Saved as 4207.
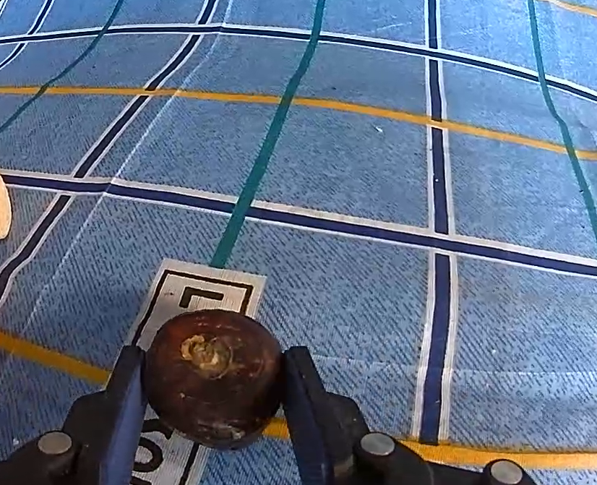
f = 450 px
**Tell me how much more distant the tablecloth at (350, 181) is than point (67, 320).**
50 mm

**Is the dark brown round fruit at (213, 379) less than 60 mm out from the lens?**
no

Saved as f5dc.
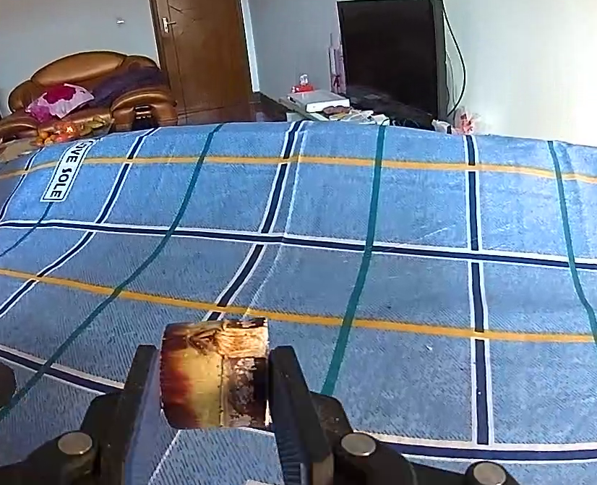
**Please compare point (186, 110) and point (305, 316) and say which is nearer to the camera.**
point (305, 316)

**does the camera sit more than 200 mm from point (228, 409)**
no

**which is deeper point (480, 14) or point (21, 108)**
point (21, 108)

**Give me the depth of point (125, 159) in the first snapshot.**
186 mm

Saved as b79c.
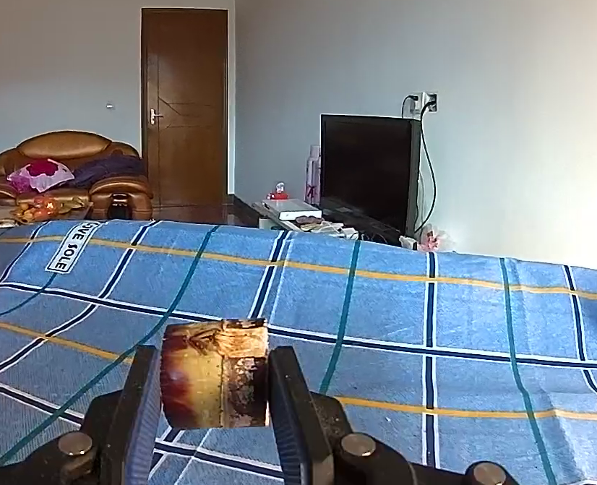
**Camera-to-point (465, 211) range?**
1563 mm

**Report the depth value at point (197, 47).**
4105 mm

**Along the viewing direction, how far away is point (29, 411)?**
236 mm

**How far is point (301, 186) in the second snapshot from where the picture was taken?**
352 mm

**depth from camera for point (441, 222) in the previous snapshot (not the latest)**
318 mm

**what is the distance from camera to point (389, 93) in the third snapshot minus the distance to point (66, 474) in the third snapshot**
1880 mm

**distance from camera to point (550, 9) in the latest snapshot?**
1059 mm

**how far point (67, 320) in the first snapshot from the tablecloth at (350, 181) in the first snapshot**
122 mm

